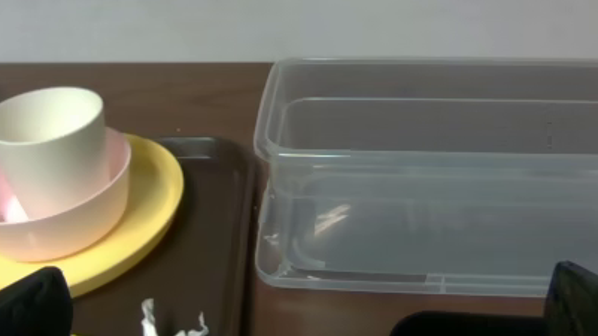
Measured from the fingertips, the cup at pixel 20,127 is 0.297 m away.
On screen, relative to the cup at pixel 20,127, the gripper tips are lower.
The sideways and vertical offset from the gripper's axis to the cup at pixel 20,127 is 0.188 m left and 0.061 m down.
